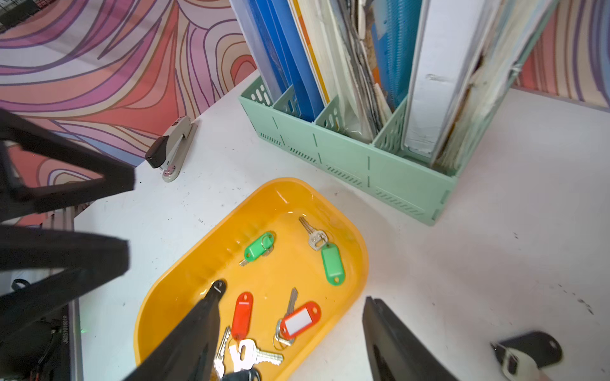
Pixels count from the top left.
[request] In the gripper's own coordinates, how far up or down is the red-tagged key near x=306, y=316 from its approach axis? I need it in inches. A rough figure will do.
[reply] You'd move 6 in down.
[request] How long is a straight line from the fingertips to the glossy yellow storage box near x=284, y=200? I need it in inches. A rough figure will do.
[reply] Looks like 9 in.
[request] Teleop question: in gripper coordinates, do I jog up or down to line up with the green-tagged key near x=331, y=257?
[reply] It's down.
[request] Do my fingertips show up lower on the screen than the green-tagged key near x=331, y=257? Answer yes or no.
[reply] Yes.
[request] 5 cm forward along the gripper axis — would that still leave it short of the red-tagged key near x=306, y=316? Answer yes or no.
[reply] yes
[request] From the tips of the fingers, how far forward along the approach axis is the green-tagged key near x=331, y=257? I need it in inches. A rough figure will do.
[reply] Approx. 6 in.
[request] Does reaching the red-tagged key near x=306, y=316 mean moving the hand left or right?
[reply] Going by the photo, right.
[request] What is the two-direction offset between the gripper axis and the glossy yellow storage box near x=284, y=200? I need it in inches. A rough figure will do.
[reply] It's 1 in left and 3 in down.
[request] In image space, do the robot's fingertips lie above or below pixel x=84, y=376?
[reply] In the photo, the robot's fingertips are above pixel x=84, y=376.
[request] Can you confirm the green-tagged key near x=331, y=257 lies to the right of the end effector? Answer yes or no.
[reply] yes
